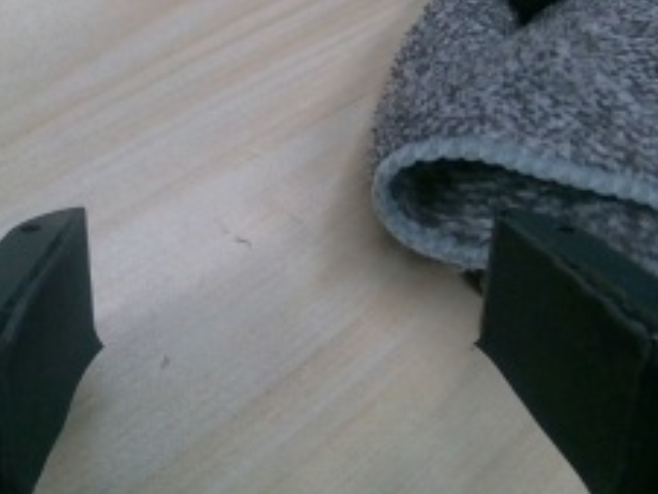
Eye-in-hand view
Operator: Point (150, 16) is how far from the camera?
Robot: Approximately 15.7 cm.
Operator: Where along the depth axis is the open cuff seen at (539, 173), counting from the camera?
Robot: Approximately 11.1 cm.
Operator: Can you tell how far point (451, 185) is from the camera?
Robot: Approximately 12.9 cm.
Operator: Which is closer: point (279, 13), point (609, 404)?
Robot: Point (609, 404).
